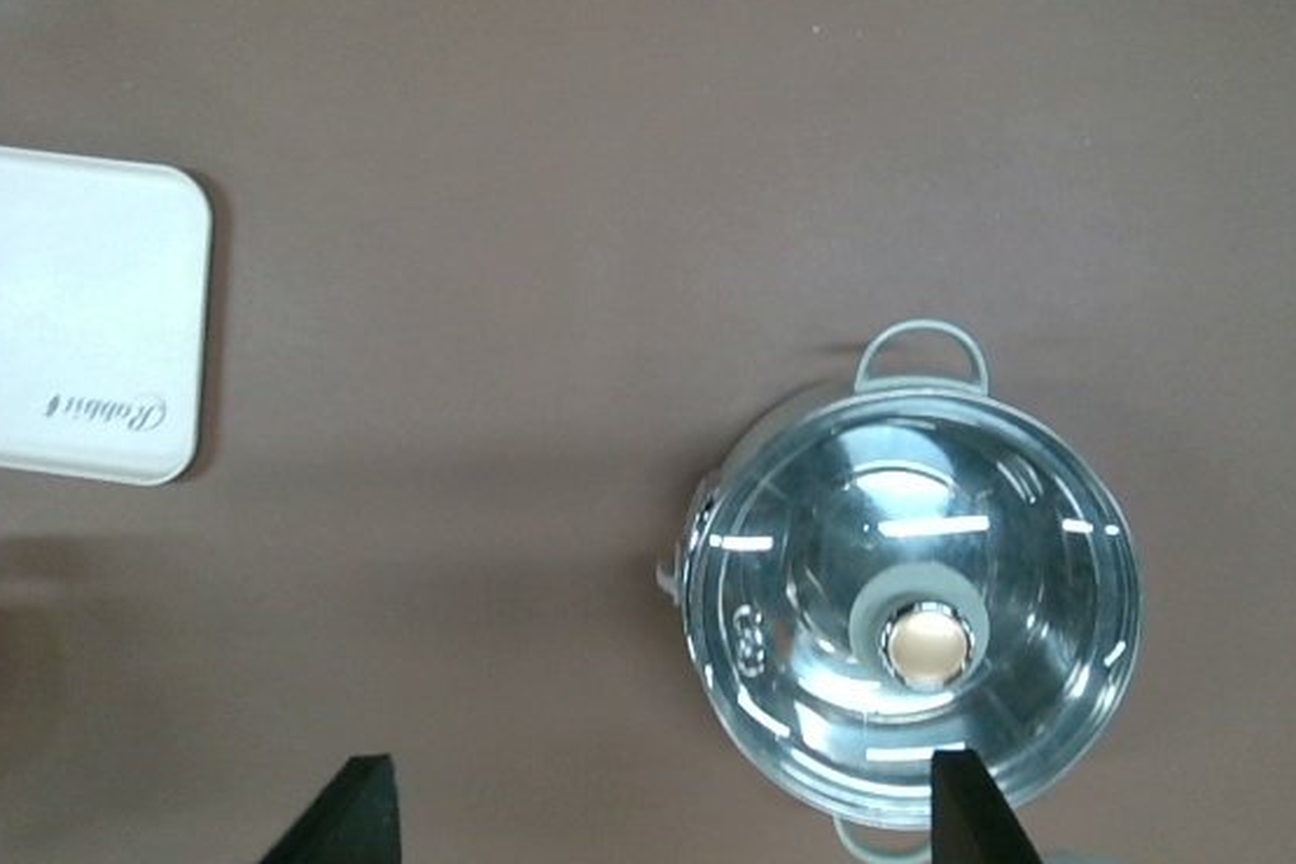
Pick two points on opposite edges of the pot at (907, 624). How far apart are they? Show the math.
Real span: about 23.9 cm
Edge pixels: (742, 750), (1070, 451)
Span in the image = sqrt((1070 - 742)^2 + (750 - 451)^2) = 444 px
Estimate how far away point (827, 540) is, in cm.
57.4
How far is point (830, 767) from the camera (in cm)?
51.2
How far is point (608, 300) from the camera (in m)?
0.608
